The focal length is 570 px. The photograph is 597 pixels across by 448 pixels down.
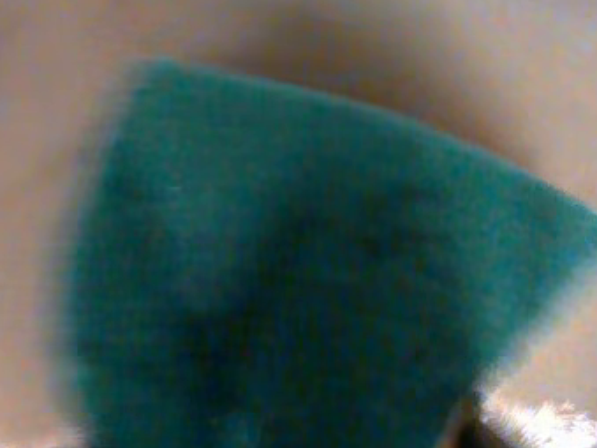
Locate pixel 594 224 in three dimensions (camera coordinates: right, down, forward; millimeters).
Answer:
(51, 0, 98)

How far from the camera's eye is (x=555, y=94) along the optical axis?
97mm

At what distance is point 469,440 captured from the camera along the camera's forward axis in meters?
0.076

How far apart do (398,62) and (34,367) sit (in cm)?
8.2

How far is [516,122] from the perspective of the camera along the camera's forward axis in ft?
0.319

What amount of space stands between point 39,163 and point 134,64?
24 millimetres

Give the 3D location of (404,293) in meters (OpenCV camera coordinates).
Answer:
(0.018, 0.012, 0.099)

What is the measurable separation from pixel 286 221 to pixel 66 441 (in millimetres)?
55

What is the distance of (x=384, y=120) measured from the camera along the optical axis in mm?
96

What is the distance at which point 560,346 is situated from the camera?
0.100m

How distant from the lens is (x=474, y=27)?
9.6 cm

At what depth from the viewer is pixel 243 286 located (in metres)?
0.098

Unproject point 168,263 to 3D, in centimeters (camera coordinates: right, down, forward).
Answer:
(-2.2, 0.7, 9.6)

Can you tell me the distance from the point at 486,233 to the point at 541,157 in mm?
16

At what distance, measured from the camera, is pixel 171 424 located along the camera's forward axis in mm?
94

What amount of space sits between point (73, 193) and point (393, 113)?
56mm

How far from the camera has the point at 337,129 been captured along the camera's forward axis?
9.6cm
